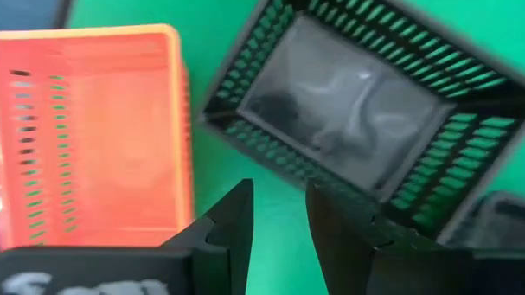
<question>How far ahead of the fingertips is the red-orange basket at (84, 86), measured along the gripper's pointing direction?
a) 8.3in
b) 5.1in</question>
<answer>b</answer>
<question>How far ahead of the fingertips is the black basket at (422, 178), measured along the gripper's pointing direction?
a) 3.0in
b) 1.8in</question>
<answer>a</answer>
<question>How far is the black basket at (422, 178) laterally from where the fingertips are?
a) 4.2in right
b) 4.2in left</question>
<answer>a</answer>
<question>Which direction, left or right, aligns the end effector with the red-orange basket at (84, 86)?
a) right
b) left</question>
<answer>b</answer>
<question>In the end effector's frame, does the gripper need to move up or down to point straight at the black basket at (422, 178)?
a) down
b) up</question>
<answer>a</answer>
